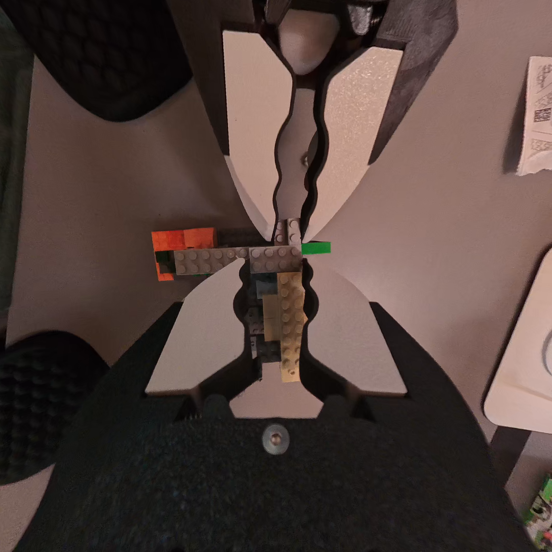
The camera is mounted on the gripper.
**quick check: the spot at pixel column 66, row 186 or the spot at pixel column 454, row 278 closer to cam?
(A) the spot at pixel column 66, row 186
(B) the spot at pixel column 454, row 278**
(A)

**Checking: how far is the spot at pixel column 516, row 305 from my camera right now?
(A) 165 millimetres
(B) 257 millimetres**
(B)

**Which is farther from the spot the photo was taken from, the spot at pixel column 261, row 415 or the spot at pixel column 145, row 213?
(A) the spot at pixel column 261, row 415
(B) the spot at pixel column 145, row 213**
(A)

